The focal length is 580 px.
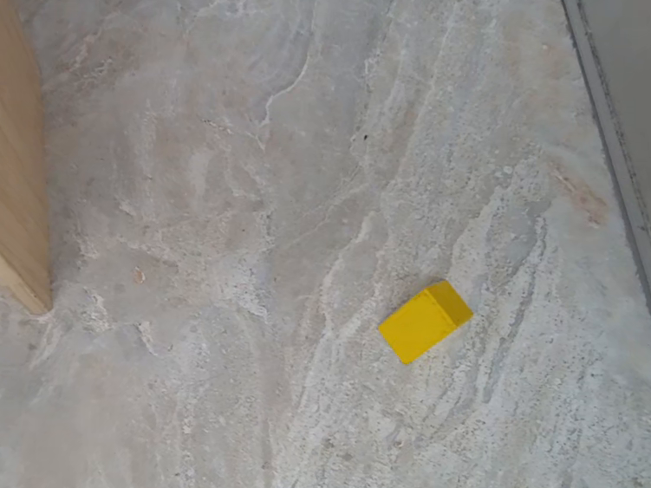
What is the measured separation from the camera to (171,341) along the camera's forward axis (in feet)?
1.250

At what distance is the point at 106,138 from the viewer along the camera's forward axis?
43.0 cm

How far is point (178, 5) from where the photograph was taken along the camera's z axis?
48.5 cm

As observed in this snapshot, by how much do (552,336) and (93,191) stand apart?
1.085 ft

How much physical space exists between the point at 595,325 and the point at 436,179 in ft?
0.447

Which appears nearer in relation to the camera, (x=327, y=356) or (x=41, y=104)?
(x=327, y=356)

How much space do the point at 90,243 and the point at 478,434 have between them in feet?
0.937

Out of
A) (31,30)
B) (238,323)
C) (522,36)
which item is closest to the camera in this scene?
(238,323)

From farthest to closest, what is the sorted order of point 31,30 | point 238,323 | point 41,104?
point 31,30 → point 41,104 → point 238,323

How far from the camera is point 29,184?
14.09 inches

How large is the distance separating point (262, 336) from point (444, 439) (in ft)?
0.423

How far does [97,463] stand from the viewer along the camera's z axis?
1.129ft

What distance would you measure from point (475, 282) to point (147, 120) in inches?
10.34

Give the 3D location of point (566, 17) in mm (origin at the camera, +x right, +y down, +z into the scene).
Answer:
(190, -173, 563)

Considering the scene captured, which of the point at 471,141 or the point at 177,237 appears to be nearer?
the point at 177,237

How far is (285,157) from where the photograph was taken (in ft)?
1.465

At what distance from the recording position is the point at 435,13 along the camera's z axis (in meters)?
0.515

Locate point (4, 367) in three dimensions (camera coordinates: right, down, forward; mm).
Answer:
(-218, 78, 356)

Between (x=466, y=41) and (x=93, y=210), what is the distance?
0.317 meters

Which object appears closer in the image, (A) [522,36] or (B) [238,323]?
(B) [238,323]

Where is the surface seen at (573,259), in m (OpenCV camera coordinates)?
(0.161, 0.012, 0.450)

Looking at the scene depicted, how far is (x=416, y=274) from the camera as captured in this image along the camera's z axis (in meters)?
0.427

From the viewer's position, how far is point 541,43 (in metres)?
0.518
